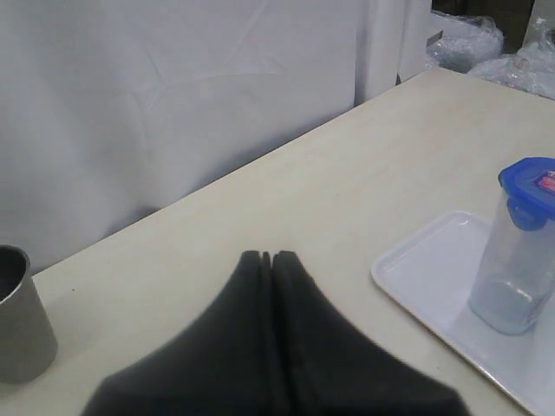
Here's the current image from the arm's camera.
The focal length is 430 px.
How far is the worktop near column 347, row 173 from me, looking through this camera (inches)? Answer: 27.2 in
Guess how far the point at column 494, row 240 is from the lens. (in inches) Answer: 16.3 in
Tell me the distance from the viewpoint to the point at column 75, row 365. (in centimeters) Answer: 45.5 cm
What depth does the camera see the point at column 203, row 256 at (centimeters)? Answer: 56.8 cm
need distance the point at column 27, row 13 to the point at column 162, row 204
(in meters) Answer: 0.311 m
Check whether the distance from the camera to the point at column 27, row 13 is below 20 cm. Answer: no
